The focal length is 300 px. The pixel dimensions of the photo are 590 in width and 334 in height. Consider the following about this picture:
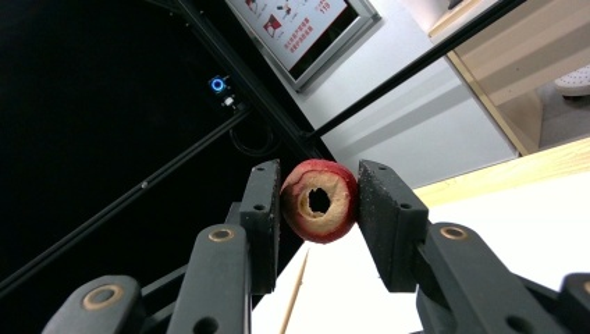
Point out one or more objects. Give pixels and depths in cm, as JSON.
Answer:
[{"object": "framed poster", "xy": [297, 27], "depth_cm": 159.2}]

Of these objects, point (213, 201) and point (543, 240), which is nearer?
point (543, 240)

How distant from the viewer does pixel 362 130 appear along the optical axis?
1722 mm

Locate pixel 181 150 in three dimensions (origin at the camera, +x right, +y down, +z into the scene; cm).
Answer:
(-50.6, -7.1, 135.5)

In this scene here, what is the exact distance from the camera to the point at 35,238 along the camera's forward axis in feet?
3.288

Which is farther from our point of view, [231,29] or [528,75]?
[231,29]

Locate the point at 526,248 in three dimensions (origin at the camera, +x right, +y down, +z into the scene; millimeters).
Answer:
(203, 71, 262)

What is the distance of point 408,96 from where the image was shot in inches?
58.53

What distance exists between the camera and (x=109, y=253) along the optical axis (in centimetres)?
110.3

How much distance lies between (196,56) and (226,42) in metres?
0.176

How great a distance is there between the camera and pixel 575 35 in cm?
108.5

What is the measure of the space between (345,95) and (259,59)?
498 mm

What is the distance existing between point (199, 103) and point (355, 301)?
1.309m

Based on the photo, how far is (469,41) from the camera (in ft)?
4.129

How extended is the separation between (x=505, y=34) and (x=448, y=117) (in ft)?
1.296

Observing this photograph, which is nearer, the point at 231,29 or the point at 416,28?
the point at 416,28

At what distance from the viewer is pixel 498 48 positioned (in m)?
1.215

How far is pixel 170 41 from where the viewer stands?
1.456m
